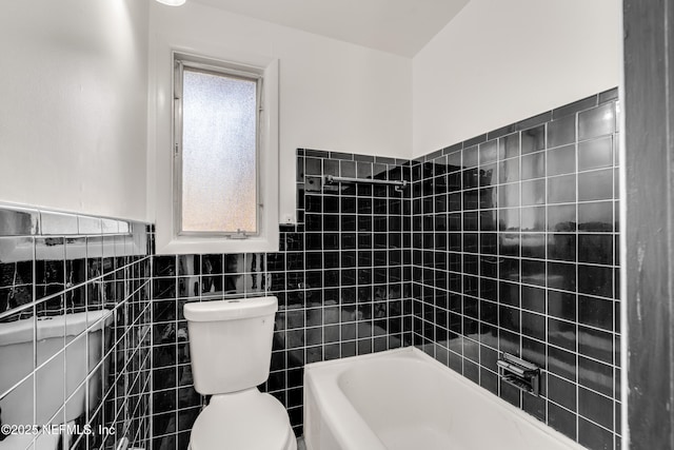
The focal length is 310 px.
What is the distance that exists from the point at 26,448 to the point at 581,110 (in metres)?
1.80

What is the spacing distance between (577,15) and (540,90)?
0.27 metres

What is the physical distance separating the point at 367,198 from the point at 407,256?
50cm

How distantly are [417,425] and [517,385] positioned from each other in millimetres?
728

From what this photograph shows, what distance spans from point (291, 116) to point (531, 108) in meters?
1.26

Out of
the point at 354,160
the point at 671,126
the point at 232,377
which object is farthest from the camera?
the point at 354,160

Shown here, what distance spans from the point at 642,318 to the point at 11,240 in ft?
2.83

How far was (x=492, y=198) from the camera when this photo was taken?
5.14 feet

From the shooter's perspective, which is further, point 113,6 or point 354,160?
point 354,160

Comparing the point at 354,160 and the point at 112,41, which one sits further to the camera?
the point at 354,160

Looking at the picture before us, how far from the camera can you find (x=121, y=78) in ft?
3.92

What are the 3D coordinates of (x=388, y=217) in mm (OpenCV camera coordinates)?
(342, -49, 2105)

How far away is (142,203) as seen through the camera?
1.52 metres

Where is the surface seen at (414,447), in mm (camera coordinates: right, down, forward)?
(427, 1225, 1732)

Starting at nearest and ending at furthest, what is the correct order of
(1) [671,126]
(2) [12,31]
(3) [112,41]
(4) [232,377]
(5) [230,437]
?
(1) [671,126] → (2) [12,31] → (3) [112,41] → (5) [230,437] → (4) [232,377]

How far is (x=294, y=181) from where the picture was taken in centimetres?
190

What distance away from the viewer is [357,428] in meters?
1.28

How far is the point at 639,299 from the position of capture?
10.9 inches

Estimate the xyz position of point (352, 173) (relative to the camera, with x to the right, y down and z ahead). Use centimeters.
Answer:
(10, -33, 200)

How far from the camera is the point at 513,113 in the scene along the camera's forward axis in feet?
4.82

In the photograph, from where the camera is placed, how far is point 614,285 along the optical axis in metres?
1.07

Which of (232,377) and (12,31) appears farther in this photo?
(232,377)

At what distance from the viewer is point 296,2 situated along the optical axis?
5.59 feet
